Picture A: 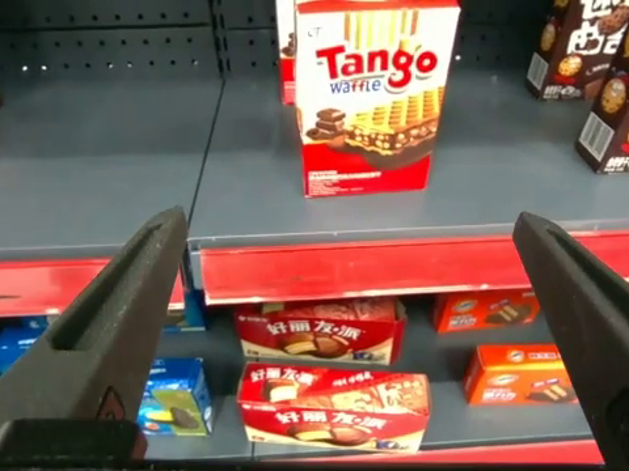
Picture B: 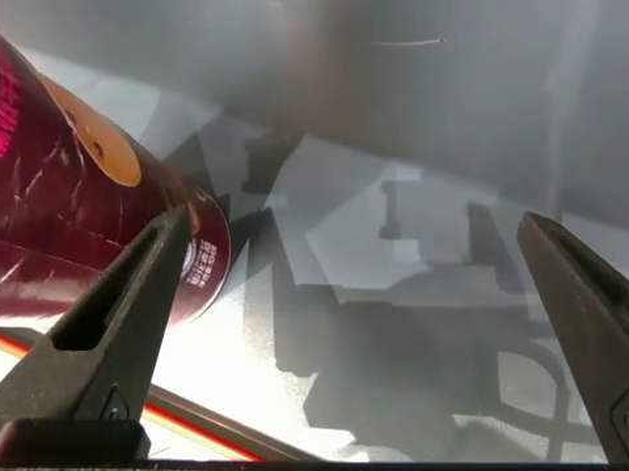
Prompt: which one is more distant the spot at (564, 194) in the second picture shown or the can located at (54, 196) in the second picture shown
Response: The spot at (564, 194) in the second picture shown.

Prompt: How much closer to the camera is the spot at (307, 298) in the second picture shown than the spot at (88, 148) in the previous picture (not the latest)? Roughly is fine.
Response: 21cm.

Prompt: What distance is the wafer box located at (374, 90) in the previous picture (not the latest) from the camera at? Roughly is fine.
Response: 28cm.

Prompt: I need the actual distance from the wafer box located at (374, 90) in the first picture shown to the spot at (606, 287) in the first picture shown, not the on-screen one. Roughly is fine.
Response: 22cm.

